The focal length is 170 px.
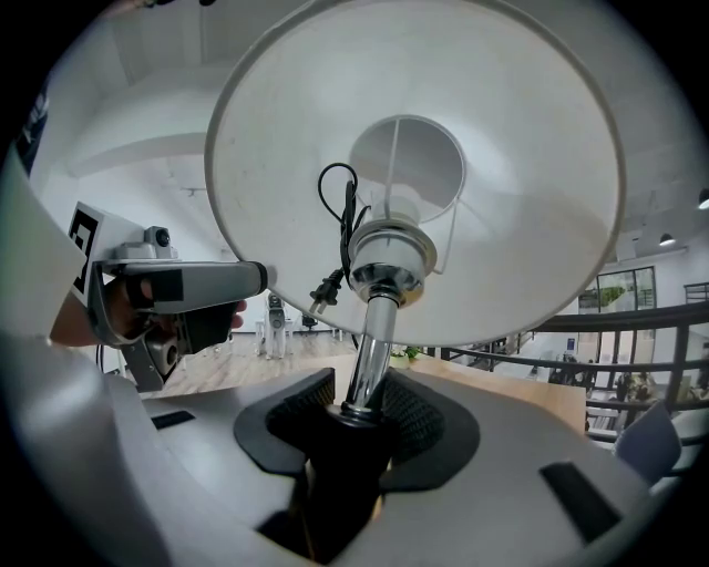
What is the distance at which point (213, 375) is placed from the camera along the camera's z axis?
1.972 metres

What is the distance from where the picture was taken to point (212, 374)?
2.001 metres

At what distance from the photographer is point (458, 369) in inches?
31.09

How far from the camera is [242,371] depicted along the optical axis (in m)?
2.370

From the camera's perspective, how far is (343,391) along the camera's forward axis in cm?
63.3

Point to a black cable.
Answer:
[324,291]

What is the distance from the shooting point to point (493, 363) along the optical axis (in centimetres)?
181.9

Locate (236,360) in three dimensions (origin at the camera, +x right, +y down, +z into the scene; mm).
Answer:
(-2507, 1571, 2817)

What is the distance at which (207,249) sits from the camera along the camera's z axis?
170.43 inches

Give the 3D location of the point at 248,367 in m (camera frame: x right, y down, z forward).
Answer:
(-2.048, 1.549, 2.605)

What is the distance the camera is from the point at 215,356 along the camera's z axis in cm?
286.2
